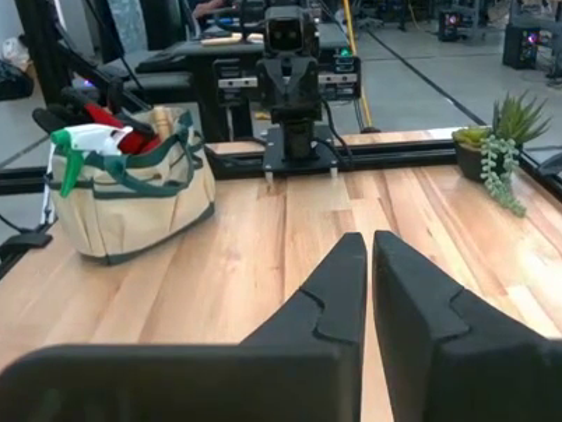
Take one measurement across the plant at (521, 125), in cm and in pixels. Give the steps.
Actual span ≈ 7.9 cm
Endpoints: (521, 95), (521, 146)
Apparent span = 146 - 95 = 51 px
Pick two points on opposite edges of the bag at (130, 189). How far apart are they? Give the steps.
Actual span ≈ 18.2 cm
Endpoints: (59, 219), (206, 158)
Apparent span = √((206 - 59)² + (219 - 158)²) = 159 px
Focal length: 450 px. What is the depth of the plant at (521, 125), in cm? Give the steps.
Distance from the camera = focal length · actual span / apparent span = 450 · 7.9 / 51 = 69.7 cm
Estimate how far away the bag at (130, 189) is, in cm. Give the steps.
Distance from the camera = focal length · actual span / apparent span = 450 · 18.2 / 159 = 51.5 cm
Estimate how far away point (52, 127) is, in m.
0.496
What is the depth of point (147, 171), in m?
0.509
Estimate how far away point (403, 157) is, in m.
0.777
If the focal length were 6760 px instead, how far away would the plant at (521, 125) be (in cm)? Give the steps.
Distance from the camera = focal length · actual span / apparent span = 6760 · 7.9 / 51 = 1047.1 cm
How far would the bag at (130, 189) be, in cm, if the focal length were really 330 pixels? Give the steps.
Distance from the camera = focal length · actual span / apparent span = 330 · 18.2 / 159 = 37.8 cm
